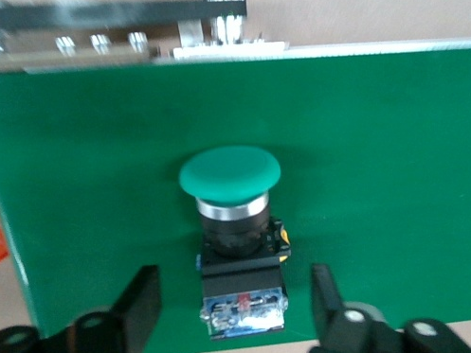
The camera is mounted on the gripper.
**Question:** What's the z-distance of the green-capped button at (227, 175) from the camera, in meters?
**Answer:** 0.145 meters

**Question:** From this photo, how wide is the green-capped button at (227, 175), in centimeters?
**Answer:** 4.0 centimeters

